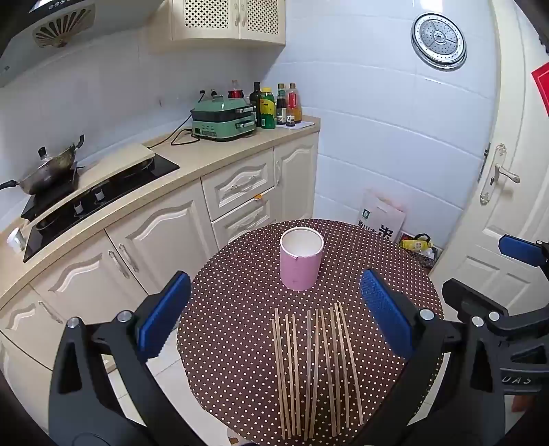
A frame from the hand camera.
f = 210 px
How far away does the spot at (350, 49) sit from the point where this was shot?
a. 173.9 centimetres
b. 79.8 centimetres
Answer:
b.
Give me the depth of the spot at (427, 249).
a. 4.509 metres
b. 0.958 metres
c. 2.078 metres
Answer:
b.
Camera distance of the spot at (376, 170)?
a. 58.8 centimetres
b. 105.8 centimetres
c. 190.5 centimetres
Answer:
b.
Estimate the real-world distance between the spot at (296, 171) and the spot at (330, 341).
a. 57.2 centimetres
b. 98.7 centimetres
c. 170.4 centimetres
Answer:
b.
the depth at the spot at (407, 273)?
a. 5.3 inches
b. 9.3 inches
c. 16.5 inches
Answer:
c.
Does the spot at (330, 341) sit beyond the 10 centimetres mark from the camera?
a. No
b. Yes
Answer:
b.
